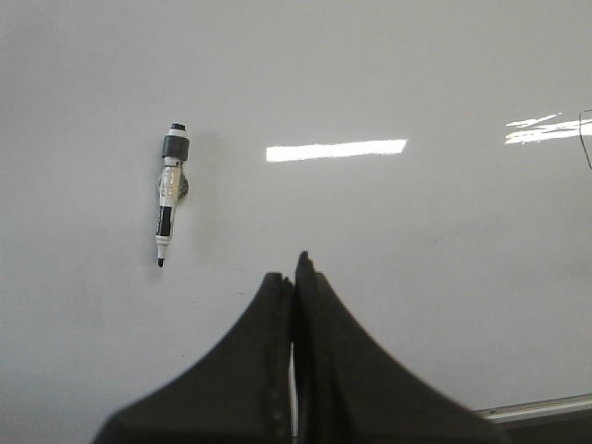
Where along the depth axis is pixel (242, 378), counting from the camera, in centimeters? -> 7.0
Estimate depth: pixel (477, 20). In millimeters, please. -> 483
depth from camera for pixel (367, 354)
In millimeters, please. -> 82
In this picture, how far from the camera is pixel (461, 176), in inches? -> 19.3
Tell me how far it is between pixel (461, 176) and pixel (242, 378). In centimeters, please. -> 46.2
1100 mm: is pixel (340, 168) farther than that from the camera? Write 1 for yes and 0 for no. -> 0
